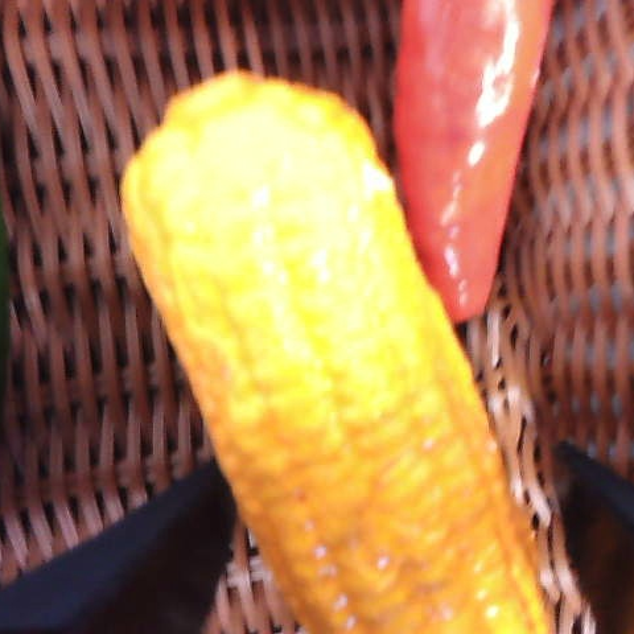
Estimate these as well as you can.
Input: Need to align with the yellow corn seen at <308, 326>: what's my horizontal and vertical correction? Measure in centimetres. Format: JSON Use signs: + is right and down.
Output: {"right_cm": -1.4, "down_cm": -3.9}
